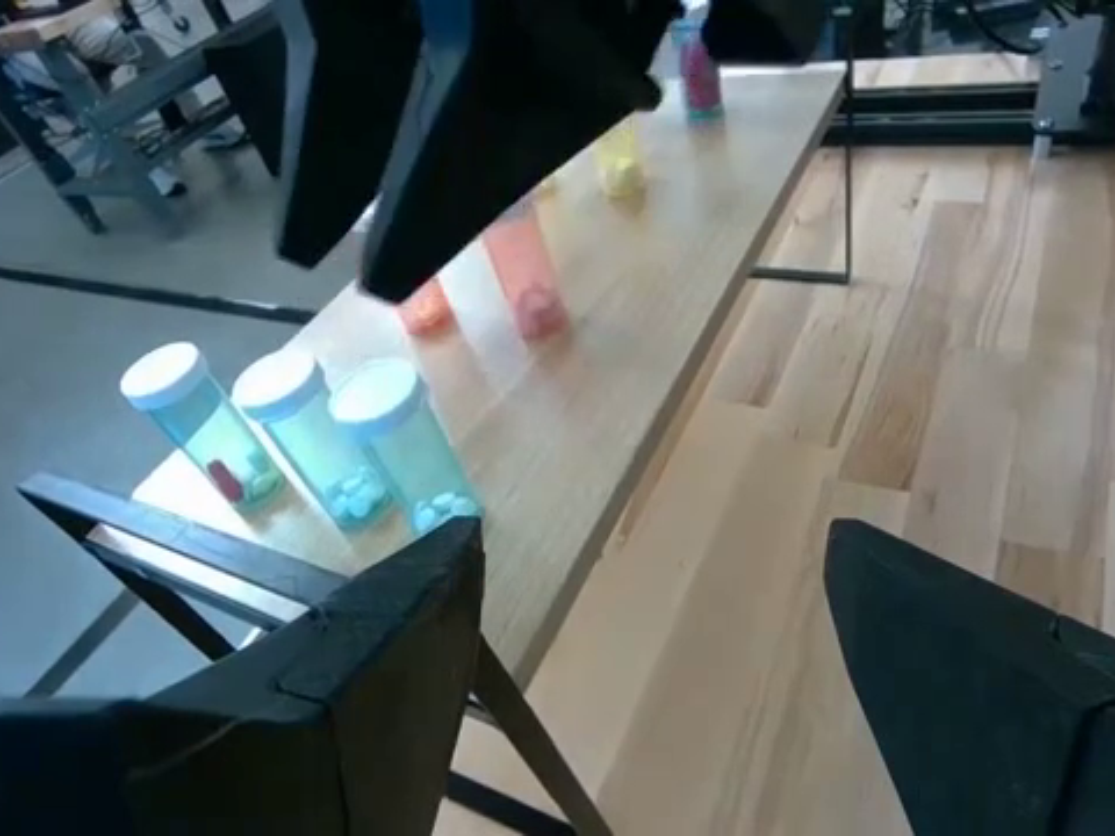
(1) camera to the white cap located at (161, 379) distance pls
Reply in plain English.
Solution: Relative to the camera, the white cap located at (161, 379) sits at a depth of 24.2cm.
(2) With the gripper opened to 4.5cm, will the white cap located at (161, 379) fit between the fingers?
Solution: Yes
